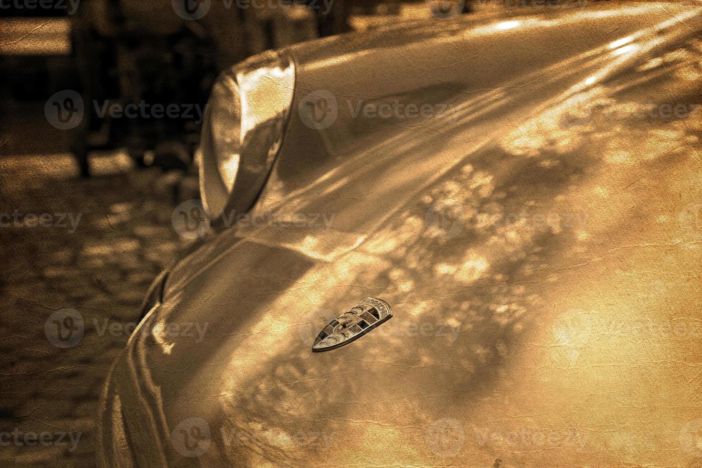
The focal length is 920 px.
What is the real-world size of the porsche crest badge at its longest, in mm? It measures roughly 80 mm.
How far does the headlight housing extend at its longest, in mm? Best guess, 181 mm.
